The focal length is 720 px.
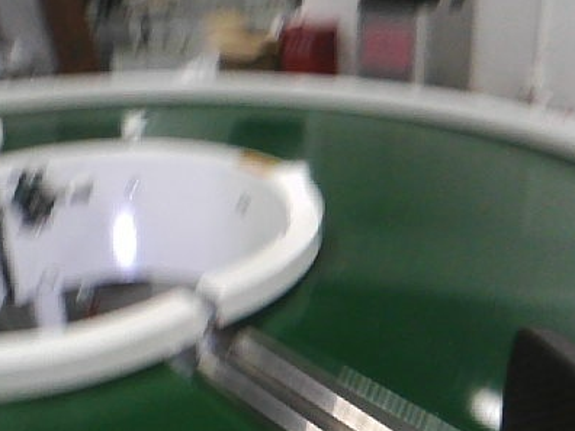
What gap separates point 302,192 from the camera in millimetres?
952

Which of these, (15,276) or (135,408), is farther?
(15,276)

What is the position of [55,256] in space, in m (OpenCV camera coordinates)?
(-0.378, 0.067, 1.152)

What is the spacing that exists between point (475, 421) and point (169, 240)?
0.669 m

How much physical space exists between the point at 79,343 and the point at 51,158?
1.853 feet

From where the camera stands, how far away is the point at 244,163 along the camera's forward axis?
3.514 feet

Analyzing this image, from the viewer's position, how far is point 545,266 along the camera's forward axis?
848mm

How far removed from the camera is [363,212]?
100.1 cm

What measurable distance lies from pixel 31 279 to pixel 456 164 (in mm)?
713

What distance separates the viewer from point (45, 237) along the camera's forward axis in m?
1.128

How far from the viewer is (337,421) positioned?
59.3 cm

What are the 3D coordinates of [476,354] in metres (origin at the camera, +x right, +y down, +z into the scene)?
(0.174, 0.129, 0.686)

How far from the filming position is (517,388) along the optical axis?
0.108 m

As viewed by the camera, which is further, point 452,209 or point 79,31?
point 79,31

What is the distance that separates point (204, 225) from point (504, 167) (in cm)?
48.5

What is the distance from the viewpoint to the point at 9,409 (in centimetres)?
58.8

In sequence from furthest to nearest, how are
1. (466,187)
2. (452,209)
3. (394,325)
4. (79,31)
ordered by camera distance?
(79,31), (466,187), (452,209), (394,325)

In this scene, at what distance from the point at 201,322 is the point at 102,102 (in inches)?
41.09

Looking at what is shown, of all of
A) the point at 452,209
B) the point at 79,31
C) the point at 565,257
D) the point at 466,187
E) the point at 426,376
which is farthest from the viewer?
the point at 79,31

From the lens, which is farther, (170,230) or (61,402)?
(170,230)

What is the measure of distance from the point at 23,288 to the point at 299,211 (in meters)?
0.519

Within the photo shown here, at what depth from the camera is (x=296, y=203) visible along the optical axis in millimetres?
913

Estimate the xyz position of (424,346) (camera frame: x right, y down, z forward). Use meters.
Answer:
(0.129, 0.124, 0.697)
